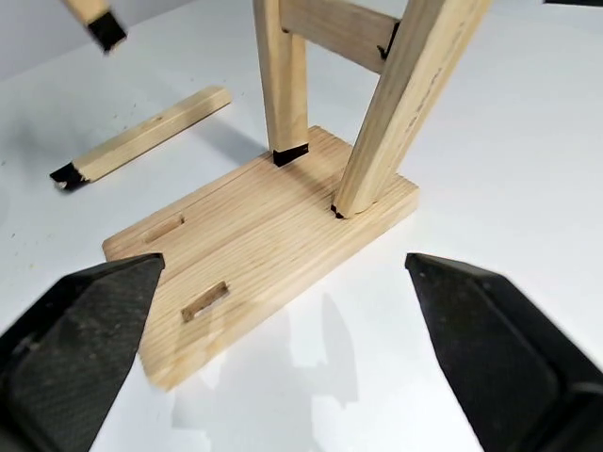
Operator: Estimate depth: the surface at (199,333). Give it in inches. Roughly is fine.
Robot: About 7 inches.
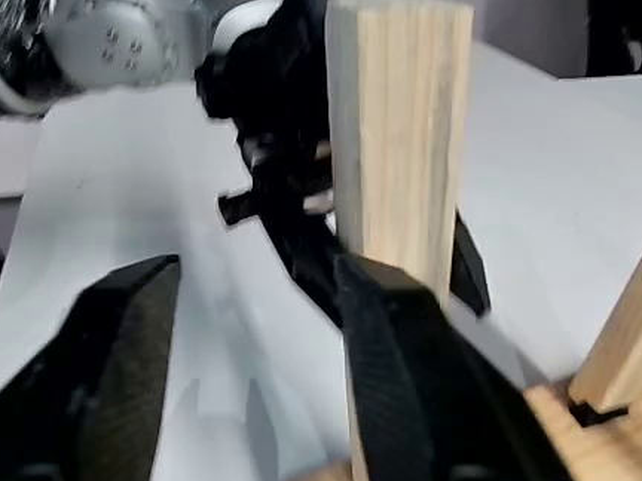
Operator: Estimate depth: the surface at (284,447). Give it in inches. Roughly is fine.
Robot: About 10 inches.
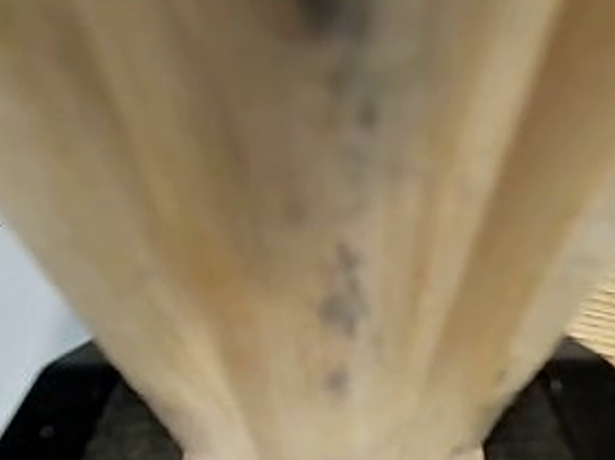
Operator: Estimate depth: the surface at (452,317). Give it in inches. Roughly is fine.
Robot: About 2 inches.
